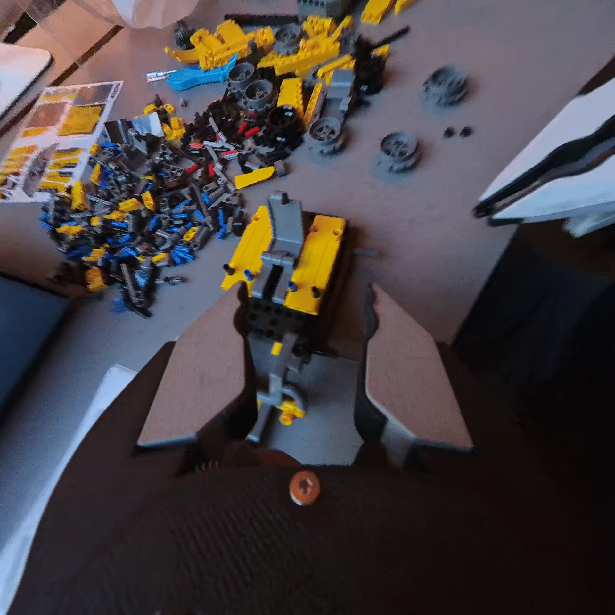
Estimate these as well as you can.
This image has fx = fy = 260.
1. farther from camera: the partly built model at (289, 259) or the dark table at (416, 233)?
The dark table is the more distant one.
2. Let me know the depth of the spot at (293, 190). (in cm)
Roughly 24.2 cm from the viewpoint.
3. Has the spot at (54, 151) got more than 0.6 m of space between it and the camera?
no
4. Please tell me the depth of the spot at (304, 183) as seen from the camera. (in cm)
It's roughly 24.3 cm from the lens.
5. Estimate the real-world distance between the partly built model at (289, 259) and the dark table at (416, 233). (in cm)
Approximately 11.1 cm.
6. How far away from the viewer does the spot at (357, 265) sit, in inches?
The camera is 8.2 in from the spot at (357, 265).
